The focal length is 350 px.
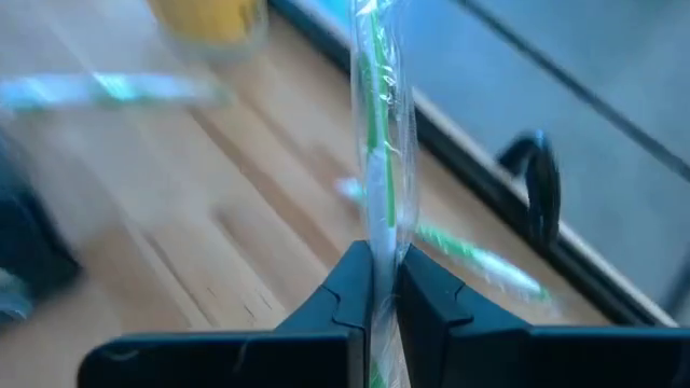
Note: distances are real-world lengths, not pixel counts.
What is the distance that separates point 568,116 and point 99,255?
185.1cm

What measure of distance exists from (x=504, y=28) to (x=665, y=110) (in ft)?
2.816

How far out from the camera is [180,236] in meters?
0.271

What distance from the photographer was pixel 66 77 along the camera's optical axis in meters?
0.313

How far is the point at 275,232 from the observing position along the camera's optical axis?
0.280m

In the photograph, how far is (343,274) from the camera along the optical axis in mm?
80

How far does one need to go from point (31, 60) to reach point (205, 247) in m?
0.246

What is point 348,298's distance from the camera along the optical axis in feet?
0.224

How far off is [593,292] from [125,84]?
0.442 metres

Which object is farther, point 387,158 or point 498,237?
point 498,237

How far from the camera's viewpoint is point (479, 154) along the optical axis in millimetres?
310

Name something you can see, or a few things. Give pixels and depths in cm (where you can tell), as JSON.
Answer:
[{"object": "yellow canister", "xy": [210, 16], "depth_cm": 29.9}, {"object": "wrapped toothbrush", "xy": [380, 140]}]

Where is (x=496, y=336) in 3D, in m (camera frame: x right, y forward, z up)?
(0.018, 0.044, -0.018)

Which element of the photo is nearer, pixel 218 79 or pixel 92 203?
pixel 92 203

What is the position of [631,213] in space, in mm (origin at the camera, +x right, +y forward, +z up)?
(1165, 1438, -85)

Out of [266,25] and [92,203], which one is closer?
[92,203]

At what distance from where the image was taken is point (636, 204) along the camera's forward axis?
1461 mm

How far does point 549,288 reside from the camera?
285mm
